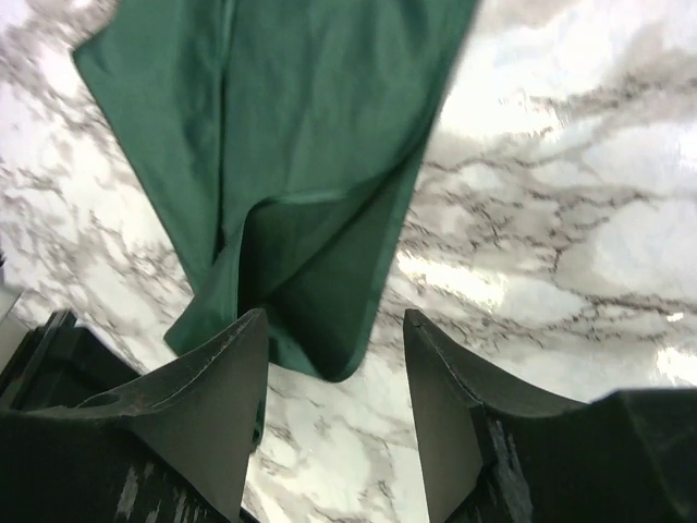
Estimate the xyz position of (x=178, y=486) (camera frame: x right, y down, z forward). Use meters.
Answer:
(-0.030, 0.039, 0.074)

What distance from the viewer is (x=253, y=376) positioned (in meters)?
0.128

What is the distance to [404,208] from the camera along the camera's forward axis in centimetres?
24.6

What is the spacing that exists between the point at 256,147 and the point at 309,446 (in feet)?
0.747

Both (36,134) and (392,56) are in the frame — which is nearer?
(392,56)

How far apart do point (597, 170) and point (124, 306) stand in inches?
17.15

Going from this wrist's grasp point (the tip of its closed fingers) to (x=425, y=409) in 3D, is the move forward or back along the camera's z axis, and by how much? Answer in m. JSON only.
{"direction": "back", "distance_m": 0.041}

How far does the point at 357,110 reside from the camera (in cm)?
24.8

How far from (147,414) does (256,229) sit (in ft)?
0.822

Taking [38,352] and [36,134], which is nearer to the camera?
[38,352]

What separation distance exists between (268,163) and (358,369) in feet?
0.503

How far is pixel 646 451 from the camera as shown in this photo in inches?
1.26

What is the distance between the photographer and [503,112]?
0.208 m

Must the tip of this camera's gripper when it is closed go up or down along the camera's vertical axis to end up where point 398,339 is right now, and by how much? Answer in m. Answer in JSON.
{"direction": "down", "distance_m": 0.028}

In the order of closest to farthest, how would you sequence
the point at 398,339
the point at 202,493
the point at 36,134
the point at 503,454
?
the point at 503,454
the point at 202,493
the point at 398,339
the point at 36,134

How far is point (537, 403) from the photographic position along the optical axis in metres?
0.069

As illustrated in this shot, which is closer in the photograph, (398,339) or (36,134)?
(398,339)

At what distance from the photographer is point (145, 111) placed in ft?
1.094

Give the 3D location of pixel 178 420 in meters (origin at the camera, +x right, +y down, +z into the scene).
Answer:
(-0.030, 0.027, 0.074)

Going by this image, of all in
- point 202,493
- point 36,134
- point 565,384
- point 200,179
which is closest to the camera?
point 202,493

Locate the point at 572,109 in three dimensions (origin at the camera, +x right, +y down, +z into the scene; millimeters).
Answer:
(100, -70, 192)

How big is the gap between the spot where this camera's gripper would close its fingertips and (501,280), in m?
0.115

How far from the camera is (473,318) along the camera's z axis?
9.38 inches

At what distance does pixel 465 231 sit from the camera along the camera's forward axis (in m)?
0.230

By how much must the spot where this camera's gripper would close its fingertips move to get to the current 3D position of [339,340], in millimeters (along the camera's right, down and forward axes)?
(-2, 32, 142)

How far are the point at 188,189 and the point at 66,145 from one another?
0.660 feet

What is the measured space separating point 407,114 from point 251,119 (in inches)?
4.68
